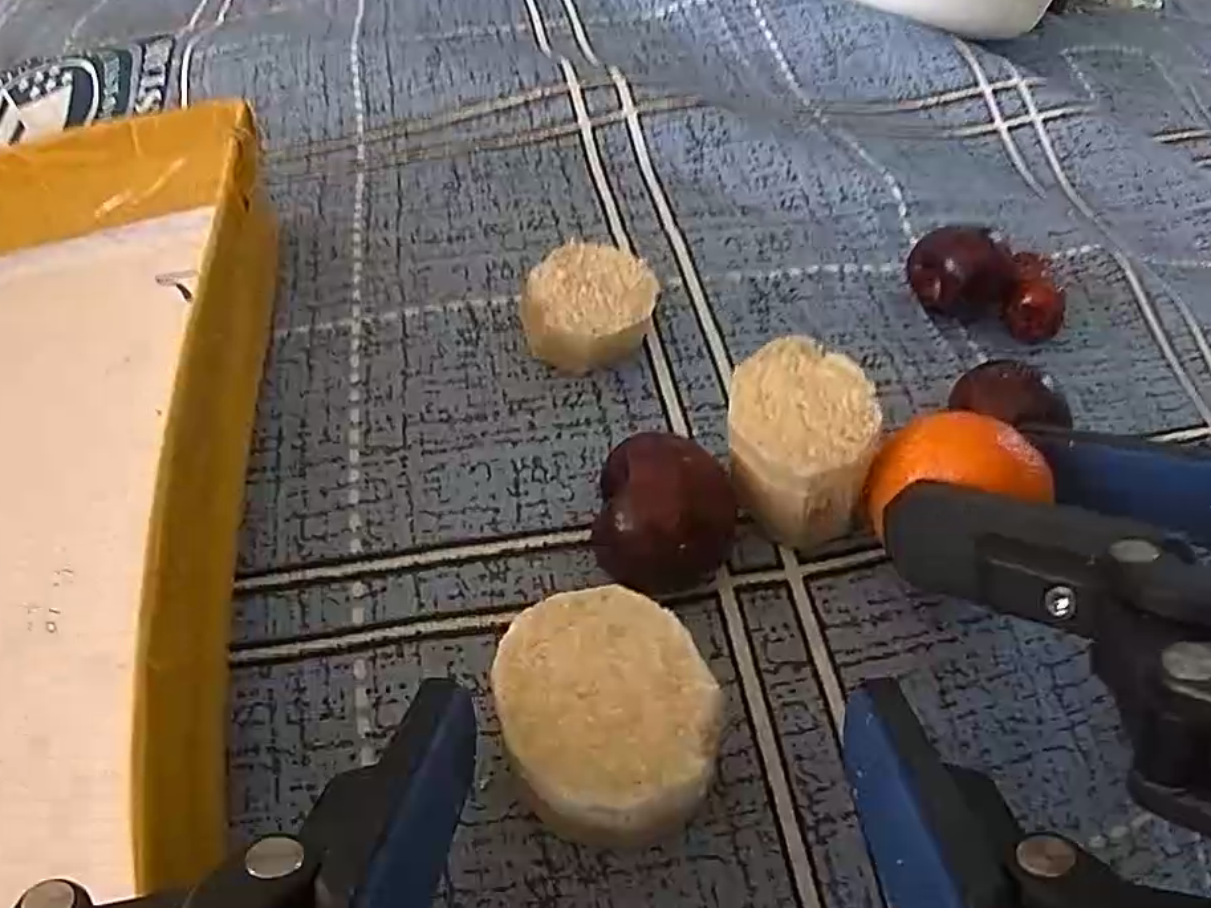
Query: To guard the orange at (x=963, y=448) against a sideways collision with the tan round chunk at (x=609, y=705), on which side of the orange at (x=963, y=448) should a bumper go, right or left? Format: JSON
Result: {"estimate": "left"}
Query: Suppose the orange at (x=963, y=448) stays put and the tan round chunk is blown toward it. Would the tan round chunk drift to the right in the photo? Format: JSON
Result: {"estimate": "yes"}
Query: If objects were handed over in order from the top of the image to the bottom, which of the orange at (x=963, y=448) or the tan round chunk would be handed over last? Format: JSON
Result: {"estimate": "the tan round chunk"}
